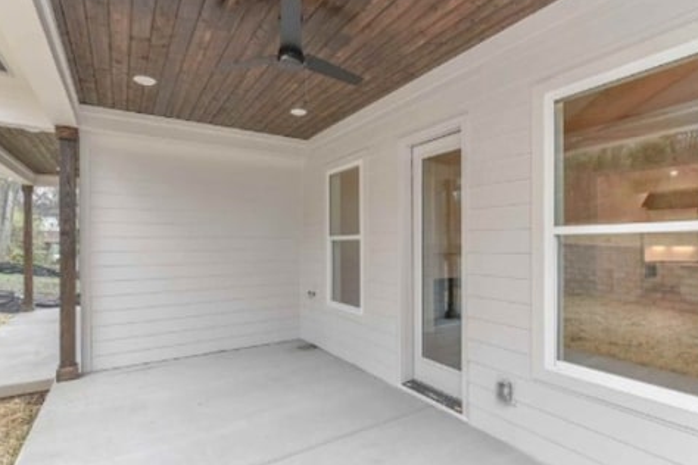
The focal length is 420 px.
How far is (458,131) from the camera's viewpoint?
3.29 m

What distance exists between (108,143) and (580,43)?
4.44m

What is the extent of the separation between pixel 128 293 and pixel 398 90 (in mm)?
3505

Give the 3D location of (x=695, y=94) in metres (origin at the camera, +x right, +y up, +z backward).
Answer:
(1.63, 0.65, -1.92)

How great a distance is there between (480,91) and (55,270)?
12.4 m

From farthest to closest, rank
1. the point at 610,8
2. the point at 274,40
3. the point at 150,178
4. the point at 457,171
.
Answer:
the point at 150,178 > the point at 457,171 > the point at 274,40 > the point at 610,8

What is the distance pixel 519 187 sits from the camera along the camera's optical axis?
267 centimetres

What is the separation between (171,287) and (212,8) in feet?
10.6

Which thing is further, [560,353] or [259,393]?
[259,393]

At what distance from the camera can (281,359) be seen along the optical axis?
15.3 feet

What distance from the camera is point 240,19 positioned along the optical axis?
8.68ft

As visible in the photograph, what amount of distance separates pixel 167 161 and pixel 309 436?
345 centimetres

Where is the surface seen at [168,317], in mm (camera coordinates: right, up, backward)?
(-2027, -958, -4749)

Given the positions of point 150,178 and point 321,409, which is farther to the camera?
point 150,178

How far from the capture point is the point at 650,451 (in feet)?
6.46

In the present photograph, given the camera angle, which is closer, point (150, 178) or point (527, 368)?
point (527, 368)

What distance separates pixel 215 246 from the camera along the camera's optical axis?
200 inches

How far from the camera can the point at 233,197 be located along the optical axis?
5217mm

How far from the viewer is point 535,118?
2.56 metres

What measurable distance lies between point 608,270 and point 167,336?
437 centimetres

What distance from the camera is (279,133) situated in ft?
17.1

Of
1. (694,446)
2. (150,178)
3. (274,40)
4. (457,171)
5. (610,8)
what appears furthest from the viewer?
(150,178)

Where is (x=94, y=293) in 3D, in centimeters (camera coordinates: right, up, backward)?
(-261, -63, -437)
